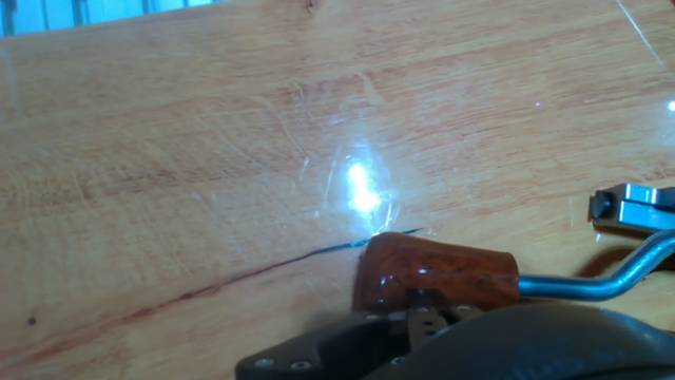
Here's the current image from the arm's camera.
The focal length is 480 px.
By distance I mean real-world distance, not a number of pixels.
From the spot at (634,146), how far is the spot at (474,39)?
~11.8 cm
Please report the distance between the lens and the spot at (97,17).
~30.6 cm
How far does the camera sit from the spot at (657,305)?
~28.3 cm
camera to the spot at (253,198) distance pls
~29.1 cm
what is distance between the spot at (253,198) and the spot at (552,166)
~18.4 cm
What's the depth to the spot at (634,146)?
~29.5 cm
